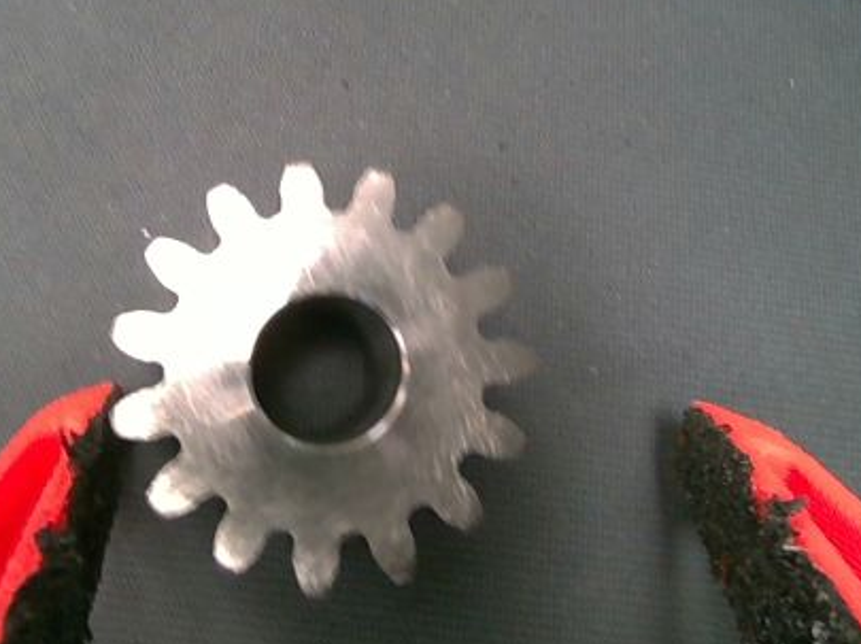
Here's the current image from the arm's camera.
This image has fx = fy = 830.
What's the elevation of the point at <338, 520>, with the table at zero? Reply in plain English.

It's 2.5 cm up.

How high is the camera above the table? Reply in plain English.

It's 10.4 cm up.

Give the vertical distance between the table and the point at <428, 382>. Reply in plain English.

Its height is 2.4 cm.

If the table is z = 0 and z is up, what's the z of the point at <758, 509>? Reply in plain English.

It's 2.4 cm up.

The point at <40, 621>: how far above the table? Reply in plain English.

Its height is 2.8 cm.

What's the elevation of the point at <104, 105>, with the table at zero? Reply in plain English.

Its height is 0.0 cm.

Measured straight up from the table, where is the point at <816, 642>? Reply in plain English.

Its height is 3.4 cm.

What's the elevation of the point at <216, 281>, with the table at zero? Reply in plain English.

Its height is 2.5 cm.

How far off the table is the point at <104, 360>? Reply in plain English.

It's 0.0 cm up.

